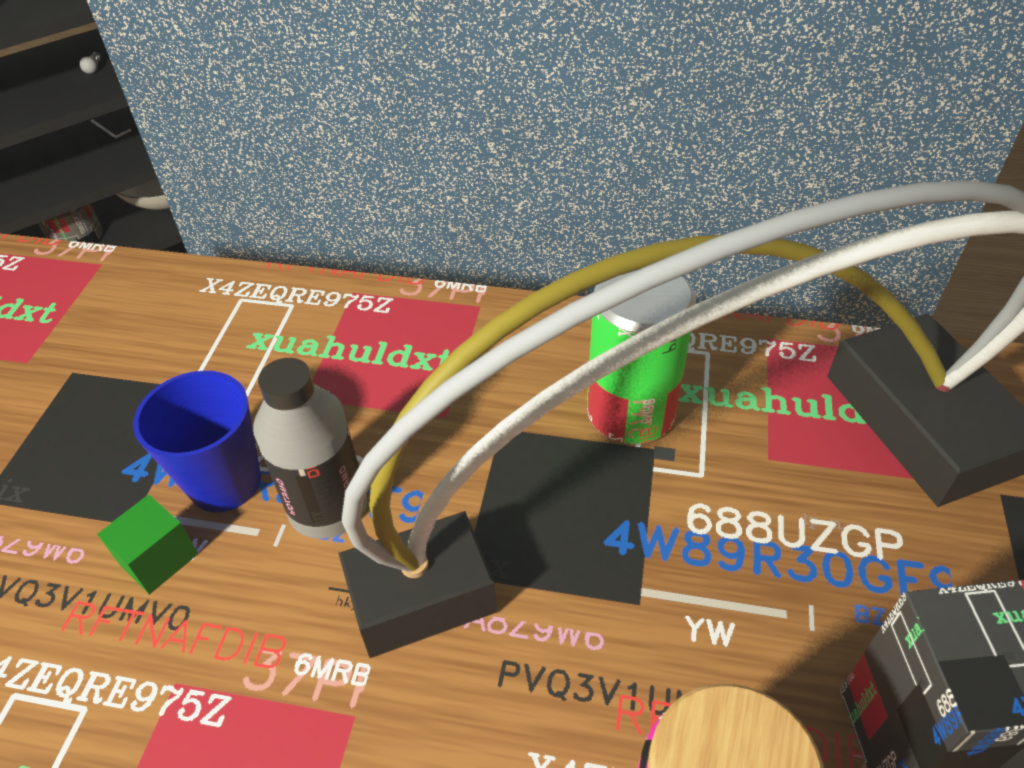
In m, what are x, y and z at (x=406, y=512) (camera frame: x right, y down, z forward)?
(-0.073, 0.089, 0.592)

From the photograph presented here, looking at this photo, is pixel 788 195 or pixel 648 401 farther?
pixel 788 195

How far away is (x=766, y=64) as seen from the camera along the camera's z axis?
0.827 meters

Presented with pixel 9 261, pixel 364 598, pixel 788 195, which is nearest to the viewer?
pixel 364 598

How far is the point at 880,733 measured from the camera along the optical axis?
0.452m

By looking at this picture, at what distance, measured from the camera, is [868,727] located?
466mm

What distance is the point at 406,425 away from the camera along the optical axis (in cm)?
36.5

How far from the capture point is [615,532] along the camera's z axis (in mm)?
577

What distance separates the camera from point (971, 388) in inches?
23.44

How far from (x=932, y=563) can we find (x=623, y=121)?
1.786ft

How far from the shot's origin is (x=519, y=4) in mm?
828

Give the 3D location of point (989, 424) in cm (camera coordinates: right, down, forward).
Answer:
(31.9, 2.7, 57.4)

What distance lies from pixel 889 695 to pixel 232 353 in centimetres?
52.6

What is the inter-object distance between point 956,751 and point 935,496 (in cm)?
23.1

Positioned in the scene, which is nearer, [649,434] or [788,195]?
[649,434]

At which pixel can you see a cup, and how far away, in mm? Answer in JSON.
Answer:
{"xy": [197, 425], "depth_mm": 600}

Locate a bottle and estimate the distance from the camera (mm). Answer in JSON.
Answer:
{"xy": [305, 447], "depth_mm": 509}

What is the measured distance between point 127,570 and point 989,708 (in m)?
0.490

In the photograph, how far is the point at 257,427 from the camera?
20.38 inches
